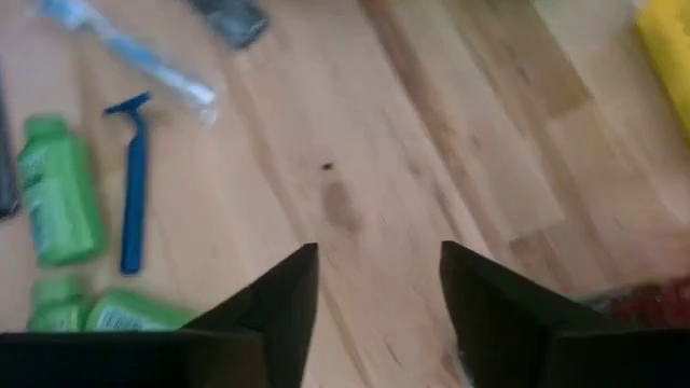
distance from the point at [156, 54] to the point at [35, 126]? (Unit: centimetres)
8.9
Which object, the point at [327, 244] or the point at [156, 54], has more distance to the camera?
point at [156, 54]
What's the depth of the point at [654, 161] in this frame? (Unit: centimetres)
17.7
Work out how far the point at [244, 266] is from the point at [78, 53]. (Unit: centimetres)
20.4
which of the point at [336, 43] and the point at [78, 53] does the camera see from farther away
point at [78, 53]
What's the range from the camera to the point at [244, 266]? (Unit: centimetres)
21.0
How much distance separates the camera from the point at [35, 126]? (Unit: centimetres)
22.5
